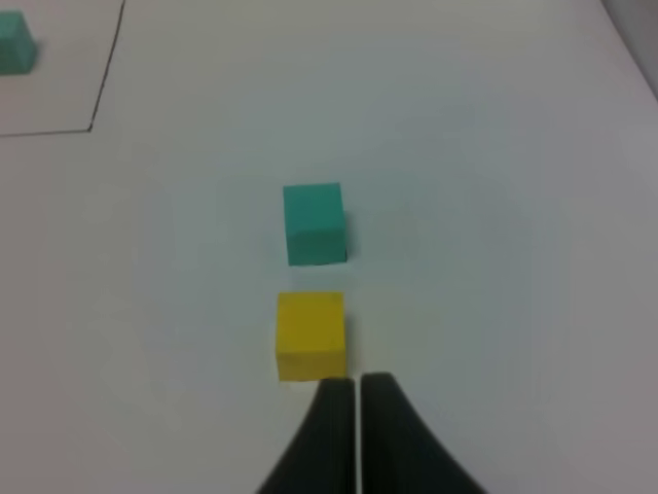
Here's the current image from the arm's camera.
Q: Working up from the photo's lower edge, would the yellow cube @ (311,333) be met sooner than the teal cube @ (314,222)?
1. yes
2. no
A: 1. yes
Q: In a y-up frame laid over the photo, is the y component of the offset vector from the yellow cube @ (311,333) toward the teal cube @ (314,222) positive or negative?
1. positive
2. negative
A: 1. positive
